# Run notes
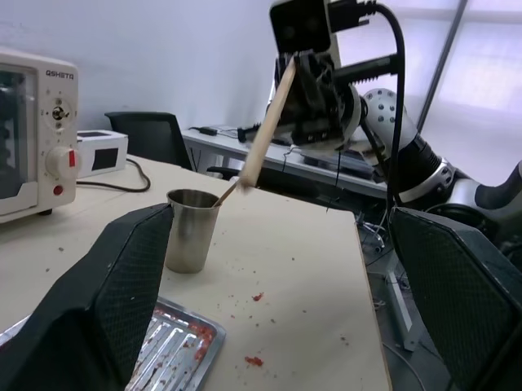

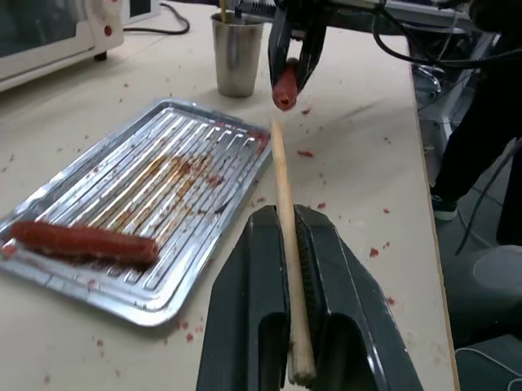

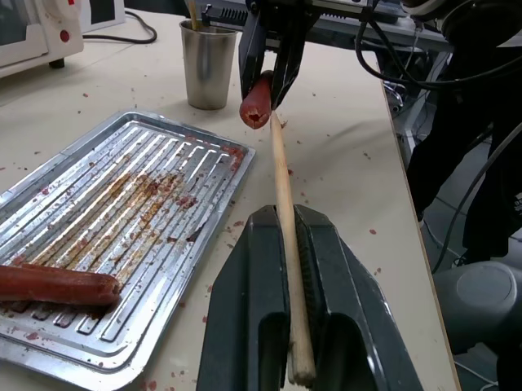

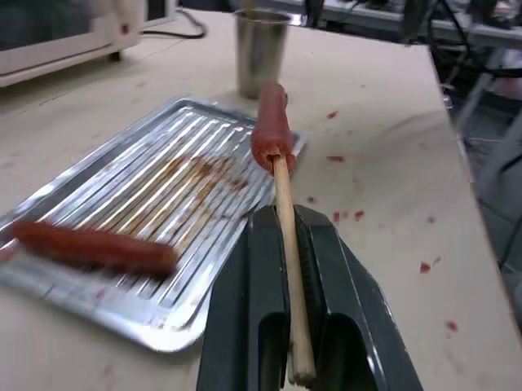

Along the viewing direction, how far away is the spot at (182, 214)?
The distance between the lens and the spot at (182, 214) is 21.3 cm.
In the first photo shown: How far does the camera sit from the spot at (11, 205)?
Relative to the camera, the spot at (11, 205) sits at a depth of 34.4 cm.
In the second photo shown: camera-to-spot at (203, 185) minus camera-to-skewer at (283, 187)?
Compared with the skewer at (283, 187), the spot at (203, 185) is farther from the lens by 16.4 cm.
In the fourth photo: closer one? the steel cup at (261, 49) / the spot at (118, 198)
The nearer to the camera, of the steel cup at (261, 49) and the spot at (118, 198), is the spot at (118, 198).
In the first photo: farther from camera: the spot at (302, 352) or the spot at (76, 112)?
Looking at the spot at (302, 352) and the spot at (76, 112), the one further back is the spot at (76, 112).
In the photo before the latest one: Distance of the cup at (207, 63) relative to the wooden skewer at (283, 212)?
The distance from the wooden skewer at (283, 212) to the cup at (207, 63) is 29.7 cm.
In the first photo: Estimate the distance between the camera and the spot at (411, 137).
The spot at (411, 137) appears at a camera distance of 32.7 cm.
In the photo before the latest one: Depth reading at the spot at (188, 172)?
The z-distance from the camera to the spot at (188, 172) is 27.1 cm.
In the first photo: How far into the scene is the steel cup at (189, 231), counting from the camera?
The steel cup at (189, 231) sits 35.2 cm from the camera.
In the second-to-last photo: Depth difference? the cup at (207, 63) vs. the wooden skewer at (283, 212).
From the camera, the cup at (207, 63) is more distant than the wooden skewer at (283, 212) by 25.1 cm.
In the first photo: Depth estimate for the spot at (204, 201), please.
Relative to the camera, the spot at (204, 201) sits at a depth of 38.8 cm.
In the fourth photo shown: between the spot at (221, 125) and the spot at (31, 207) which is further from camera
Of the spot at (221, 125) and the spot at (31, 207), the more distant from the viewpoint is the spot at (221, 125).
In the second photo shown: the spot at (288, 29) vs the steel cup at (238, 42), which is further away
As for the spot at (288, 29) and the steel cup at (238, 42), the farther away is the steel cup at (238, 42).
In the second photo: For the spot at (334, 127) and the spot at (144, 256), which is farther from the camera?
Of the spot at (334, 127) and the spot at (144, 256), the one sitting further away is the spot at (334, 127).
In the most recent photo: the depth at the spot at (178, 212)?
The image puts the spot at (178, 212) at a depth of 21.4 cm.
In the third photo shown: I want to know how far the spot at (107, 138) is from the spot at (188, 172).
The spot at (107, 138) and the spot at (188, 172) sit about 8.6 cm from each other.
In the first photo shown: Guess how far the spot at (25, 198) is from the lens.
The spot at (25, 198) lies at roughly 35.7 cm from the camera.
